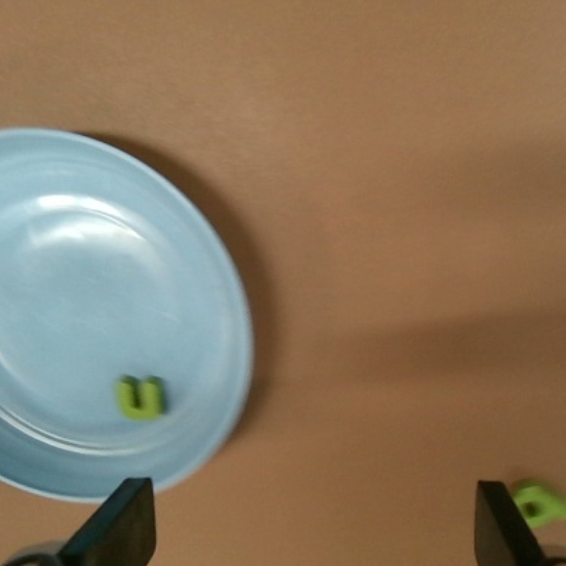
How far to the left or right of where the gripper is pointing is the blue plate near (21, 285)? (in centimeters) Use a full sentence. With respect to the gripper tips, the lateral displacement of the blue plate near (21, 285) is 16.6 centimeters to the left.
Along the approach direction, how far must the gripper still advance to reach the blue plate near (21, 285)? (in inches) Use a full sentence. The remaining forward travel before the fingers are even with the blue plate near (21, 285) is 5.2 inches.
